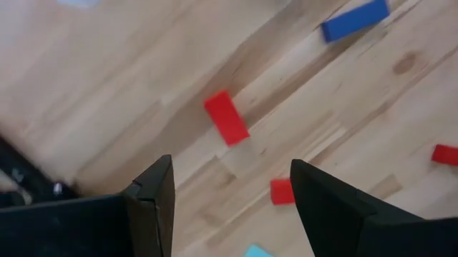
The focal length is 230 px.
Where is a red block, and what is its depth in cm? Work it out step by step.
Location: (220, 107)
Edges: (214, 96), (238, 141)
Apparent span = √((238 − 214)² + (141 − 96)²) = 51 px
Physical span ≈ 6.0 cm
Distance from the camera = focal length × physical span ÷ apparent span = 230 × 6.0 ÷ 51 = 27.1 cm
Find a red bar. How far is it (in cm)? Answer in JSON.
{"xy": [446, 153], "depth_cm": 31.6}
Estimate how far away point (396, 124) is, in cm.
31.4
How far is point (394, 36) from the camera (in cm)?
28.9
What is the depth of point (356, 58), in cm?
29.2
